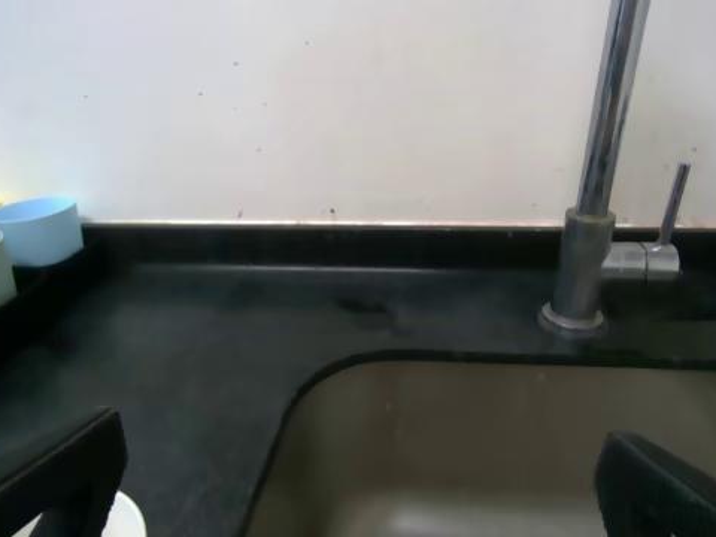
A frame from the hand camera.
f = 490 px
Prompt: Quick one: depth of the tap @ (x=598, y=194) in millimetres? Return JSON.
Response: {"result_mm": 395}

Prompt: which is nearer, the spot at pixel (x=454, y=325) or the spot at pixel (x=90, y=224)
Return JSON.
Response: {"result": "spot at pixel (x=454, y=325)"}

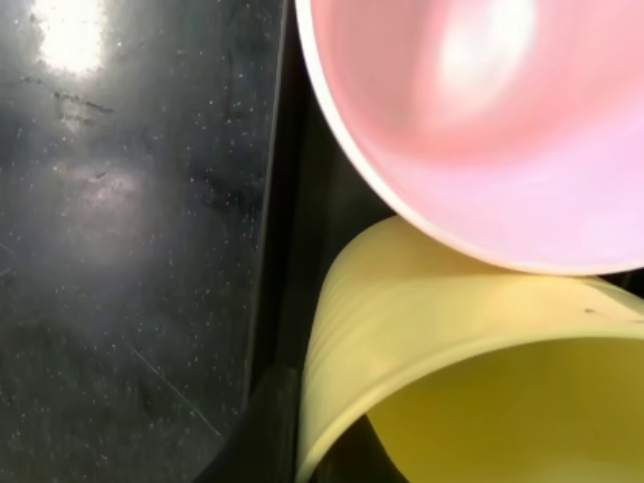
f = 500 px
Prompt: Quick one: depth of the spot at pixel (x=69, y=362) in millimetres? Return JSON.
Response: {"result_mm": 171}

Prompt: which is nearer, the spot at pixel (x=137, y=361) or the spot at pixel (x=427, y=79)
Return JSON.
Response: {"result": "spot at pixel (x=427, y=79)"}

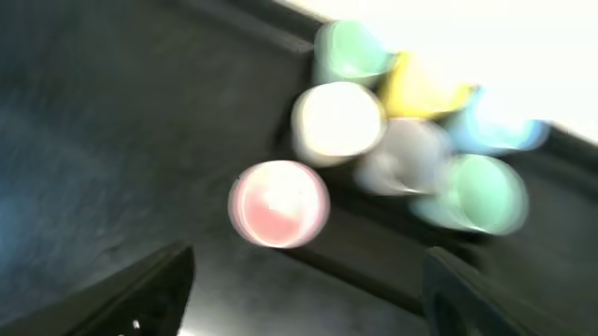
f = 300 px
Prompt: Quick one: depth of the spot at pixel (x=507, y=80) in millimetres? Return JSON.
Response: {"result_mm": 354}

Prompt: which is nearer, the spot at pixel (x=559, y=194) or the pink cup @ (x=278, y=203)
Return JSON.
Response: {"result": "pink cup @ (x=278, y=203)"}

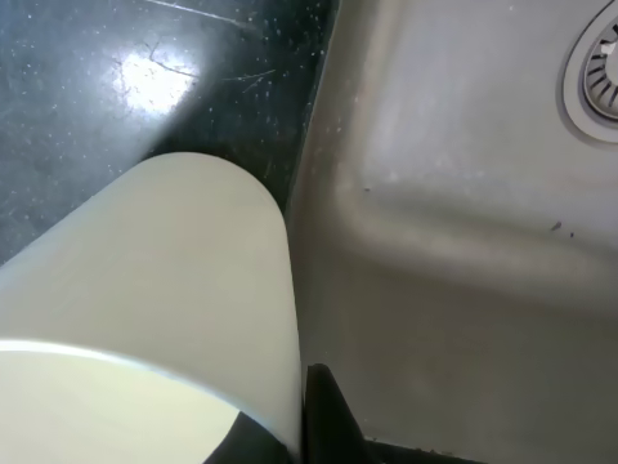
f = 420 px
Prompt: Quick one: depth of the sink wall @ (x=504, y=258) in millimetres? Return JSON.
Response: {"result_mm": 359}

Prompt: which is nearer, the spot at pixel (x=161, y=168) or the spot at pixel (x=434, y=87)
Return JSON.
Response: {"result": "spot at pixel (x=161, y=168)"}

